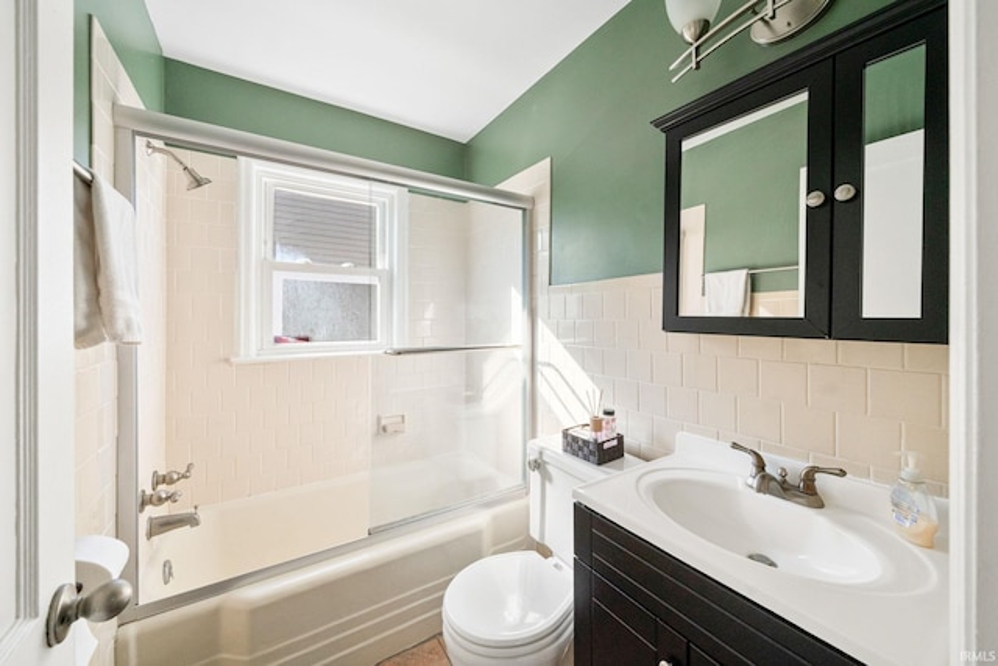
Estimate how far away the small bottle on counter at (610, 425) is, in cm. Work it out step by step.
Opposite edges: (609, 407), (609, 438)
Physical size ≈ 11.4 cm
Size in the image = 438 − 407 = 31 px
Focal length ≈ 380 px
Distance = focal length × physical size ÷ size in the image = 380 × 11.4 ÷ 31 = 139.7 cm
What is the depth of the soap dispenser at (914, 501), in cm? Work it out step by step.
Opposite edges: (903, 453), (928, 548)
Physical size ≈ 20.2 cm
Size in the image = √((928 − 903)² + (548 − 453)²) = 98 px
Distance = focal length × physical size ÷ size in the image = 380 × 20.2 ÷ 98 = 78.3 cm
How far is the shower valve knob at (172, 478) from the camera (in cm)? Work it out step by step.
Opposite edges: (151, 481), (192, 472)
Physical size ≈ 14.7 cm
Size in the image = √((192 − 151)² + (481 − 472)²) = 42 px
Distance = focal length × physical size ÷ size in the image = 380 × 14.7 ÷ 42 = 133.0 cm
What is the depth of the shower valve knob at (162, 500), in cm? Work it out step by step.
Opposite edges: (139, 501), (179, 500)
Physical size ≈ 13.0 cm
Size in the image = √((179 − 139)² + (501 − 500)²) = 40 px
Distance = focal length × physical size ÷ size in the image = 380 × 13.0 ÷ 40 = 123.5 cm
